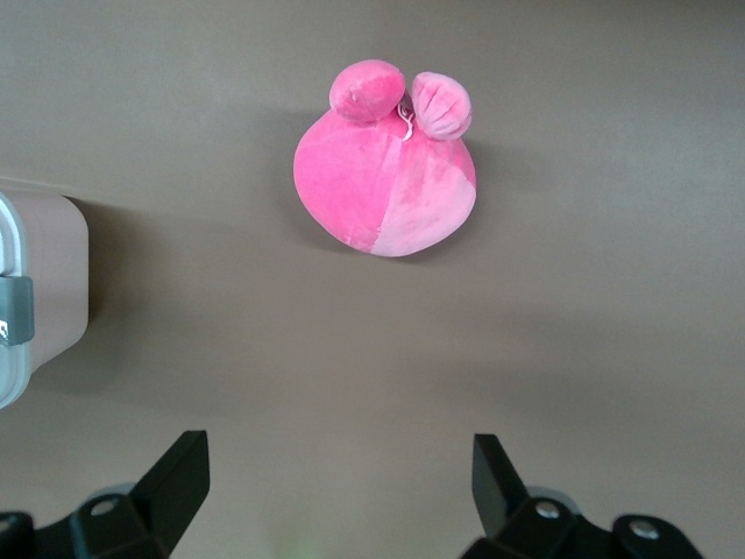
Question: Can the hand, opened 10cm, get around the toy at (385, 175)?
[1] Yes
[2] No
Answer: [2]

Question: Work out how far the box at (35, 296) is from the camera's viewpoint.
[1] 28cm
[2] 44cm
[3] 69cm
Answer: [2]

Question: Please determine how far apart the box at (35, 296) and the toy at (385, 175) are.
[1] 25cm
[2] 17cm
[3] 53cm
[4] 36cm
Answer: [4]

